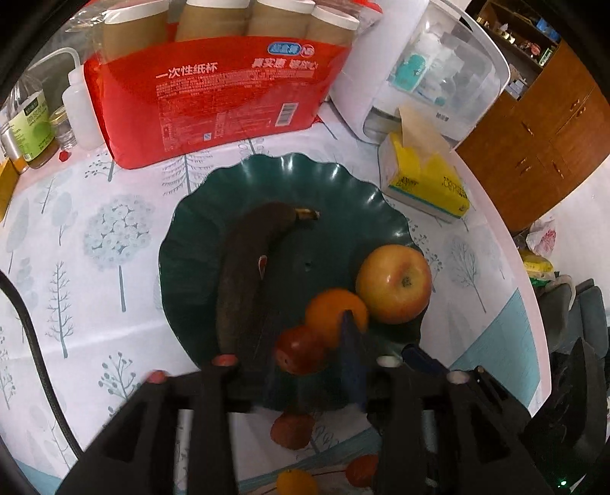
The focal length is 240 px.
Q1. Which would the camera see as farther away: the spot at (451, 299) or the spot at (272, 267)?
A1. I'd go with the spot at (451, 299).

Q2. Which would the camera see as farther away: the spot at (411, 376) or the spot at (123, 377)?
A2. I'd go with the spot at (123, 377).

Q3. Which would the camera see as farther away: the spot at (266, 412) or the spot at (459, 139)?
A3. I'd go with the spot at (459, 139).

Q4. What's the camera's distance to the spot at (139, 288)?
A4. It's roughly 16.3 centimeters from the lens.

